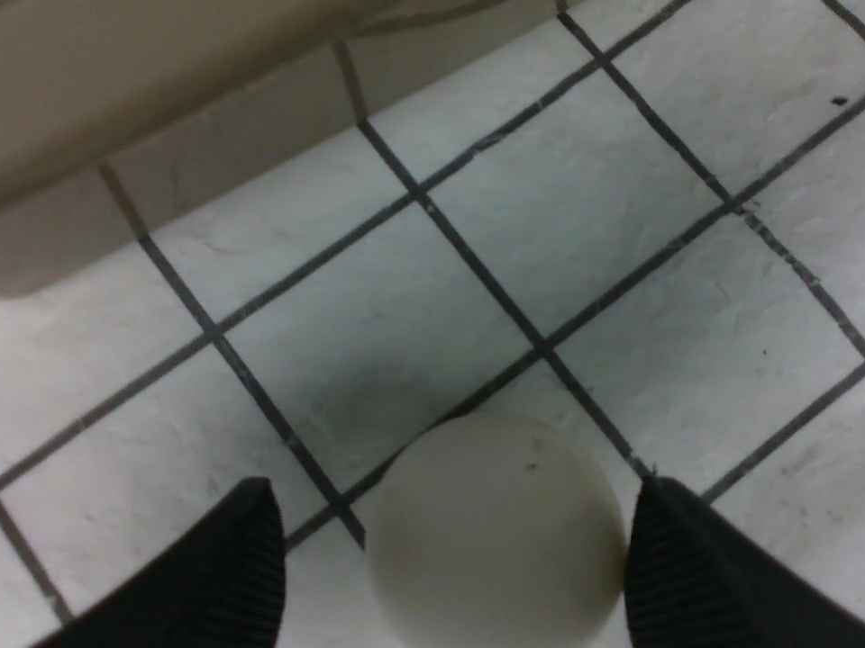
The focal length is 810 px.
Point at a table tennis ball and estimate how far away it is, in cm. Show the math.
Location: (494, 523)
Edges: (367, 531), (623, 531)
Size in pixels = 623 - 367 = 256 px
True size: about 3.9 cm
Distance = focal length * true size / size in pixels = 810 * 3.9 / 256 = 12.3 cm
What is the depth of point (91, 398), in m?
0.149
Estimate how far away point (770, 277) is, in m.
0.160
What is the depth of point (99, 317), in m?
0.153
